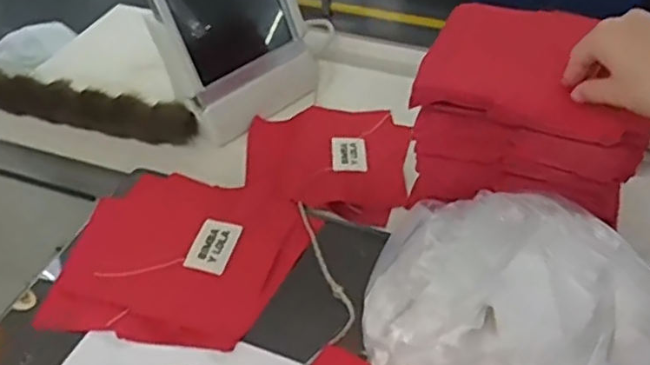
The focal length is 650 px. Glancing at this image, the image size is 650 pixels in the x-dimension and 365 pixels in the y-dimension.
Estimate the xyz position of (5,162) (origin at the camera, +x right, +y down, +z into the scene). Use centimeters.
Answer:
(-32.6, -2.2, 68.4)

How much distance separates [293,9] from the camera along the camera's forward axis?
704 millimetres

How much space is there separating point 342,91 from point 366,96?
0.111 feet

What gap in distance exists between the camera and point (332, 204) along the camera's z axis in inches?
23.99

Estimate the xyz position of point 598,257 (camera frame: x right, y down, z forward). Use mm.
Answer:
(207, 57, 482)

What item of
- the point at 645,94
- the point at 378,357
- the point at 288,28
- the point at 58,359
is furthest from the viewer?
the point at 288,28

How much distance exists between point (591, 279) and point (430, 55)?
221 millimetres

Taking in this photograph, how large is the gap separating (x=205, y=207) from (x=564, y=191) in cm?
31.9

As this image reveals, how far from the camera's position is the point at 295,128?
698mm

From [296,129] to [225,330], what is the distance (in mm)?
254

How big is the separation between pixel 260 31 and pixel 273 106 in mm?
82

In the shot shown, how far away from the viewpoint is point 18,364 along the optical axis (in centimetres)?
50.8

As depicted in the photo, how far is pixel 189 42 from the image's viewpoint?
0.65 metres

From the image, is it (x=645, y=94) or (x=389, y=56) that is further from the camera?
(x=389, y=56)

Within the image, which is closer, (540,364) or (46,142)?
(540,364)

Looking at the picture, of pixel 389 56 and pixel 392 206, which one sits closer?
pixel 392 206

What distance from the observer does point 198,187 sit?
632mm

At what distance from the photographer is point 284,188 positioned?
0.63 meters

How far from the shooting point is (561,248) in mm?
480

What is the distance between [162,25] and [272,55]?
0.12m

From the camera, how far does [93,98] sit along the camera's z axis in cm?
72.2

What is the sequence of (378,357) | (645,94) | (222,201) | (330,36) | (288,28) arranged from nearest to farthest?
(645,94) < (378,357) < (222,201) < (288,28) < (330,36)

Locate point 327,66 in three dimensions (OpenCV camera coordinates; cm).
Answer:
(0.3, -14.6, 80.5)
